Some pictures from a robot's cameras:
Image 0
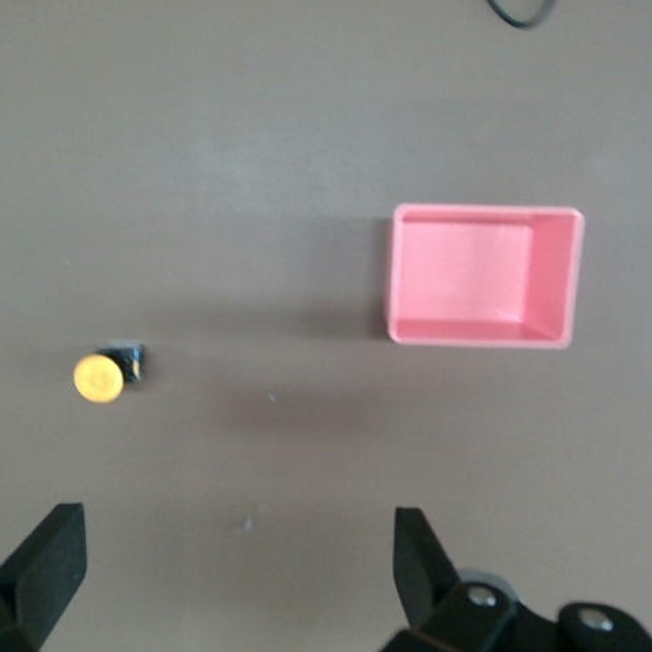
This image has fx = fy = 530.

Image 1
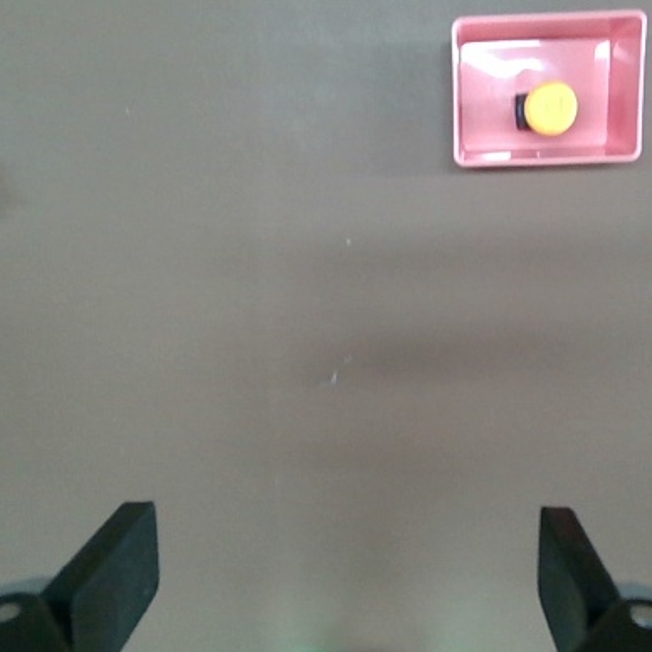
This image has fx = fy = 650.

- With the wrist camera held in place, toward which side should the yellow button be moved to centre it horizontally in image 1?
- Left
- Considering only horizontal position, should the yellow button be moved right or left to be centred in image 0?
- Right
